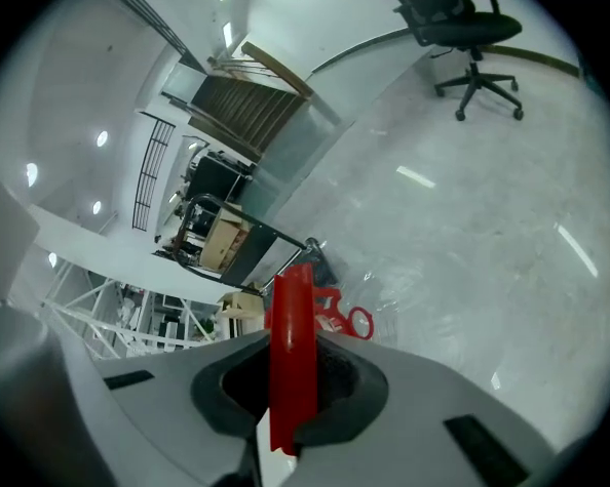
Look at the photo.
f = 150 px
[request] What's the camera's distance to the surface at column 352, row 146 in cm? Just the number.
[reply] 93.1
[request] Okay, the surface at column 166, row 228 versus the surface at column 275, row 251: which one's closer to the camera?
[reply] surface at column 275, row 251
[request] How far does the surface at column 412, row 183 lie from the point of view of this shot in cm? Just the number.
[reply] 72.9
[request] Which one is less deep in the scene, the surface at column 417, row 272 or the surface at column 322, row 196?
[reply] surface at column 417, row 272
